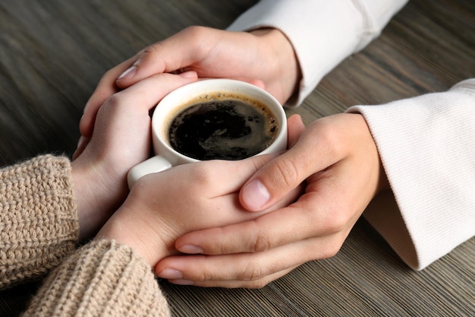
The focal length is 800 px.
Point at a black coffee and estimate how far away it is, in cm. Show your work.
Position in the image: (223, 130)
Endpoints: (169, 134), (278, 126)
Apparent size = √((278 - 169)² + (134 - 126)²) = 109 px
Physical size ≈ 6.9 cm
Distance = focal length × physical size / apparent size = 800 × 6.9 / 109 = 50.6 cm
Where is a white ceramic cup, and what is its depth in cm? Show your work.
Position in the image: (188, 100)
Endpoints: (127, 175), (270, 94)
Apparent size = √((270 - 127)² + (175 - 94)²) = 164 px
Physical size ≈ 10.5 cm
Distance = focal length × physical size / apparent size = 800 × 10.5 / 164 = 51.2 cm
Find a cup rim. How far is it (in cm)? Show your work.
Position in the image: (214, 87)
Endpoints: (153, 113), (279, 103)
Apparent size = √((279 - 153)² + (113 - 103)²) = 126 px
Physical size ≈ 8.2 cm
Distance = focal length × physical size / apparent size = 800 × 8.2 / 126 = 52.1 cm
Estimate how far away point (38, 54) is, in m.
0.636
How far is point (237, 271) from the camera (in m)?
0.453
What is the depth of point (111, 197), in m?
0.494
